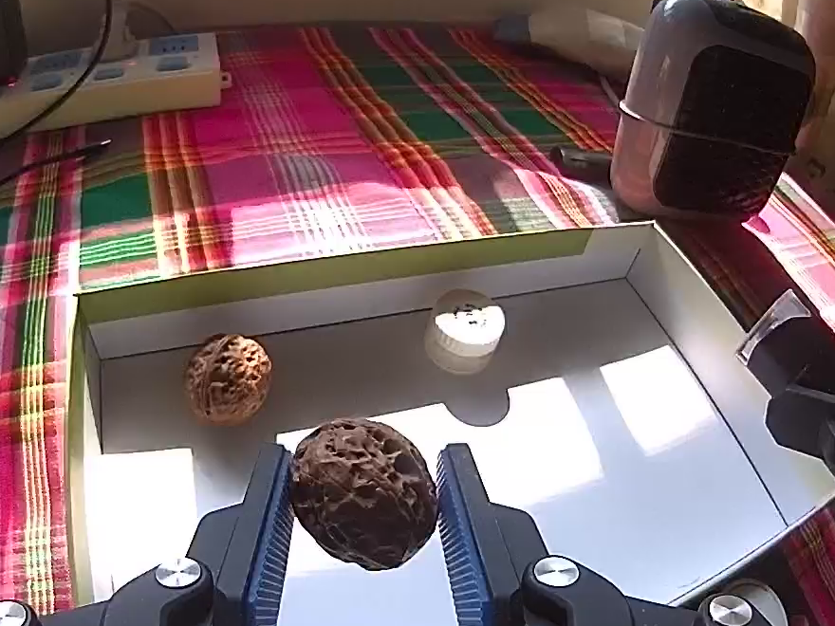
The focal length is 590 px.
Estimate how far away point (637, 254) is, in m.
0.25
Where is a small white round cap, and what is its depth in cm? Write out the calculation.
Location: (465, 321)
Opposite edges: (450, 373), (477, 293)
Size in pixels = √((477 − 450)² + (373 − 293)²) = 84 px
True size ≈ 3.1 cm
Distance = focal length × true size / size in pixels = 590 × 3.1 / 84 = 21.8 cm
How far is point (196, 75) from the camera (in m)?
0.33
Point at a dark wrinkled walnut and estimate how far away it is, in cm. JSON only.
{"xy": [362, 493], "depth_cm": 10.2}
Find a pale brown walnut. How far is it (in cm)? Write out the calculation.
Location: (228, 377)
Opposite edges: (227, 335), (227, 425)
Size in pixels = 425 − 335 = 90 px
True size ≈ 2.9 cm
Distance = focal length × true size / size in pixels = 590 × 2.9 / 90 = 19.0 cm
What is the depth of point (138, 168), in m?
0.29
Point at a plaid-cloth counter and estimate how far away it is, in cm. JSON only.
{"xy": [365, 159], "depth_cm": 31.4}
